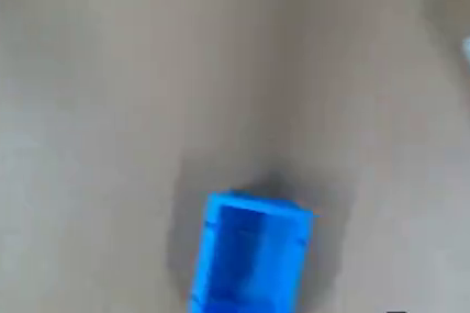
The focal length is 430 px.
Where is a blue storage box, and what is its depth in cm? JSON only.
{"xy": [256, 236], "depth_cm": 54.8}
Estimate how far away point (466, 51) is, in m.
0.52
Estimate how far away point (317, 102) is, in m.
0.53
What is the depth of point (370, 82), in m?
0.53
